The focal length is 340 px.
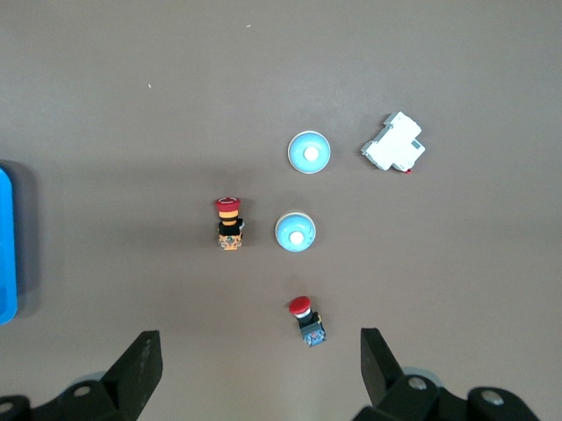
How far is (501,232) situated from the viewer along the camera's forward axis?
557mm

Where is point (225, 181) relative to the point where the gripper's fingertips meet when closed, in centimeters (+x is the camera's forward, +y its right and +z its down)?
(36.6, -7.9, -10.8)

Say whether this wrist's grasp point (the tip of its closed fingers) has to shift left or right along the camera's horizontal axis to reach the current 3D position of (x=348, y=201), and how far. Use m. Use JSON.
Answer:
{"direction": "right", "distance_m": 0.115}

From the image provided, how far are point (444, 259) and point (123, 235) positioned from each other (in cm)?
53.0

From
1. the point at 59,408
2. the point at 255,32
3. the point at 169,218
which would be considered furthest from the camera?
the point at 169,218

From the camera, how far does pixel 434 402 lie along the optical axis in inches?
3.81

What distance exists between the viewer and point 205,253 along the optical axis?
0.556 metres

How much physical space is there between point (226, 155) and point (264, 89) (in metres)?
0.114

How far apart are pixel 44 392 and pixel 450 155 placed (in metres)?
0.808

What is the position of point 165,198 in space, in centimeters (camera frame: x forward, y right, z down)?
(53.3, -18.4, -2.1)

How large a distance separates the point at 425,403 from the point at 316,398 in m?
0.601

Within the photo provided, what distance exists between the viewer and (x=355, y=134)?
1.702 ft

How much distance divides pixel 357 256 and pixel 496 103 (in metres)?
0.315

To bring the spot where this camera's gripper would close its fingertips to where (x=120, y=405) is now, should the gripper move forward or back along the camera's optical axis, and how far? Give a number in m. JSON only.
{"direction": "back", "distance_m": 0.050}

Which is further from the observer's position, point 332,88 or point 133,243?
point 133,243

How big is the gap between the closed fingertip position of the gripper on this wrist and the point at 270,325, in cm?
44.5

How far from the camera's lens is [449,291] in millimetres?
579

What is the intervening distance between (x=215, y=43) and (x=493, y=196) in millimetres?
490

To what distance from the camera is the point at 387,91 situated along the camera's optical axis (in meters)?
0.505

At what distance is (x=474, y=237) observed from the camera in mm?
558

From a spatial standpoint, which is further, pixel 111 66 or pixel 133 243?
pixel 133 243

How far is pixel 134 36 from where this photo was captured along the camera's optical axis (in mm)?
480

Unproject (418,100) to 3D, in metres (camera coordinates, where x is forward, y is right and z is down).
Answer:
(0.508, 0.204, -0.168)

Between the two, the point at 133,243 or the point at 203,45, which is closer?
the point at 203,45

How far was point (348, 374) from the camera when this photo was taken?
612mm

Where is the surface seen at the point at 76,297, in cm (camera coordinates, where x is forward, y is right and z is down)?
(56.7, -34.7, 14.5)

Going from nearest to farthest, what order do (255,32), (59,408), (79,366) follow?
(59,408) < (255,32) < (79,366)
